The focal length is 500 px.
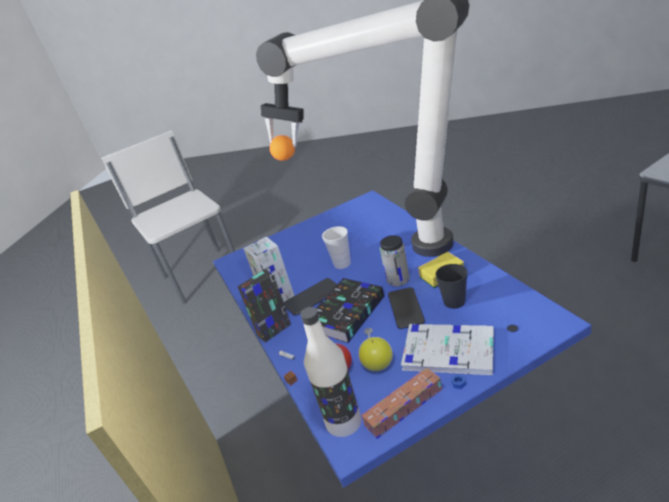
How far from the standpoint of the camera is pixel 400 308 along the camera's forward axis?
128.2cm

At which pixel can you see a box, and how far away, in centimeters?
[401,402], 100.2 centimeters

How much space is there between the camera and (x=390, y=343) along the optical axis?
119.7 centimetres

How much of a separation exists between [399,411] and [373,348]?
6.09 inches

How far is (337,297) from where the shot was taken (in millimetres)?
1333

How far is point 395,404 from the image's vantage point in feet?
3.288

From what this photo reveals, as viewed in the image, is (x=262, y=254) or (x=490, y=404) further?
(x=490, y=404)

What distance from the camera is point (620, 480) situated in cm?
158.3

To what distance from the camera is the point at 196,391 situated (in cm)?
231.4

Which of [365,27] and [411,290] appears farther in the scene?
[411,290]

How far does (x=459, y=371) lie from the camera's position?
3.536 feet

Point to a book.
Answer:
(449, 349)

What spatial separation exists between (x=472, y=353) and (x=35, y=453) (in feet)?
6.862

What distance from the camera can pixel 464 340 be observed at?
1132 mm

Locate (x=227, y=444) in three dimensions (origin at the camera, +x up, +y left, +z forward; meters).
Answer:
(-0.787, 0.433, 2.029)

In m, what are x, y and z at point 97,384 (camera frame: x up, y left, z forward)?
(-0.191, 0.340, 0.715)

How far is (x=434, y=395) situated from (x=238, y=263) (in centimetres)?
84.5

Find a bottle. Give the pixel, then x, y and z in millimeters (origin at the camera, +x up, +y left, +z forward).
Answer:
(329, 378), at (-235, 8, 919)

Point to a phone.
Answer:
(405,308)

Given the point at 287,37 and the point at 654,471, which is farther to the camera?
the point at 654,471

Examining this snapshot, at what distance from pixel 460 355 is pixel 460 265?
0.791 ft
